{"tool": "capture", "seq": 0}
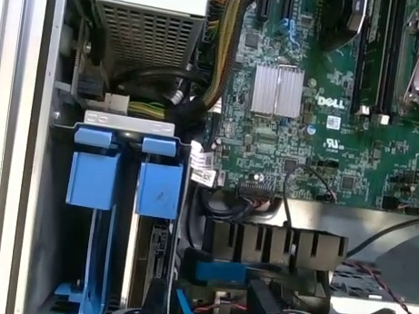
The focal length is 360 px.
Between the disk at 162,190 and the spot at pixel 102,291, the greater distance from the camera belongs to the spot at pixel 102,291.
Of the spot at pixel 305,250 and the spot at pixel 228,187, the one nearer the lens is the spot at pixel 305,250.
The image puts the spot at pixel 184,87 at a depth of 324 mm.
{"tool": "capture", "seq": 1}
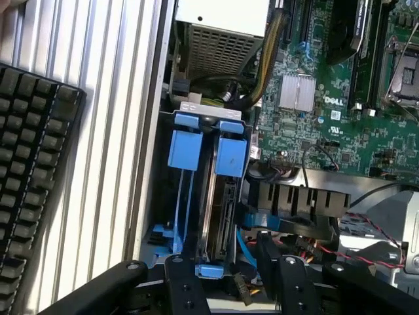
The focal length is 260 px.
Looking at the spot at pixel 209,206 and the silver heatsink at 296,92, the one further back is the silver heatsink at 296,92.
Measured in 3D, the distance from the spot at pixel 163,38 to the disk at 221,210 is 126 mm.
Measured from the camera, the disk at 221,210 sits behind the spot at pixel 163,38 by 28 mm.
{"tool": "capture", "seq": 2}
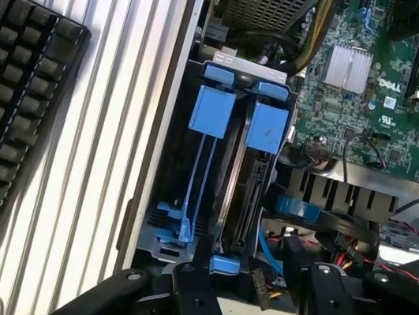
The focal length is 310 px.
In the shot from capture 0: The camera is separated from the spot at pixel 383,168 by 352 mm.
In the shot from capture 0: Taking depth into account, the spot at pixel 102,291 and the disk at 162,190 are 83 mm apart.
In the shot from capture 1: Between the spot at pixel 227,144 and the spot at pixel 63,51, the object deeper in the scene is the spot at pixel 63,51.
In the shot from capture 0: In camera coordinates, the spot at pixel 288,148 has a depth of 336 mm.
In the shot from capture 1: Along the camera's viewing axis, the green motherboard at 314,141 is 338 mm out.
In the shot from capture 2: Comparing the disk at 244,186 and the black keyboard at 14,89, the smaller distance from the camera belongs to the disk.
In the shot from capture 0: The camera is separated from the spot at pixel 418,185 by 357 mm.
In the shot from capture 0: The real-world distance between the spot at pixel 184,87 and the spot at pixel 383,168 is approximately 204 mm.
